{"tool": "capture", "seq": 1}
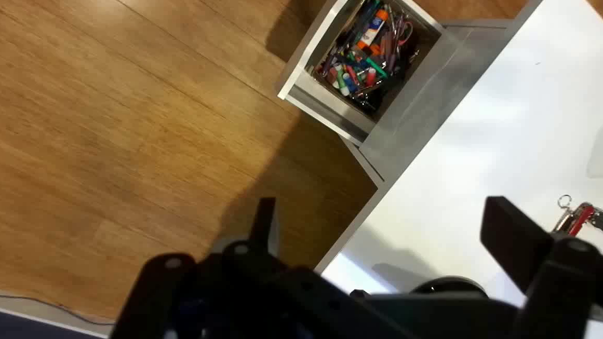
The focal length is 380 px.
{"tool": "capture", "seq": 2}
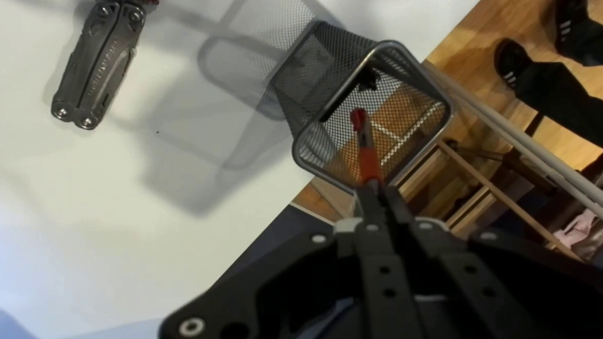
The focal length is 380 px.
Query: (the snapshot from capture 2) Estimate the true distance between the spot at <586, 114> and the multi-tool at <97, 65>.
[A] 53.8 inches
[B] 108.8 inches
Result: A
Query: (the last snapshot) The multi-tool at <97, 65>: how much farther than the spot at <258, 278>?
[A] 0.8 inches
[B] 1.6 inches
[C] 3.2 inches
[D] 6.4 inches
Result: D
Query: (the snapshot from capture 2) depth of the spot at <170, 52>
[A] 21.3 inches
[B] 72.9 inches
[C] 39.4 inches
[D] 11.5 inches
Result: D
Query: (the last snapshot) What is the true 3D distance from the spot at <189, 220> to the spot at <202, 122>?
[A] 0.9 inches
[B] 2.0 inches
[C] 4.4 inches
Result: C
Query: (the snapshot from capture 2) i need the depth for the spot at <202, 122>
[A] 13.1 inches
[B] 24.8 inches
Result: A
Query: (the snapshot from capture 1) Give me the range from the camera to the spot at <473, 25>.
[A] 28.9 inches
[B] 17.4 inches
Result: A
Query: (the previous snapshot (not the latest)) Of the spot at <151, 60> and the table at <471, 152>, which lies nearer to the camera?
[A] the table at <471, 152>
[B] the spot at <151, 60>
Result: A
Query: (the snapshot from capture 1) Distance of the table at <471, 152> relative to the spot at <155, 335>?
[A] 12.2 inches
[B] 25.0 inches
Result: B
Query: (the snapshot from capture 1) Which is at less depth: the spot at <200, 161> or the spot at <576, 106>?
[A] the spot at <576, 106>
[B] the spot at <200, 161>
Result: A
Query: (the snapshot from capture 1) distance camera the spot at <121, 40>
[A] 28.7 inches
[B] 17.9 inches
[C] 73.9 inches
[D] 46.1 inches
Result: D
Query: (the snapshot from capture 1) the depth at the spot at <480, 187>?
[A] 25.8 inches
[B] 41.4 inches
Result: A
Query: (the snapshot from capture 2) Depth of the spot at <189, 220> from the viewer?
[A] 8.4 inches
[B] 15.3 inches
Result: B
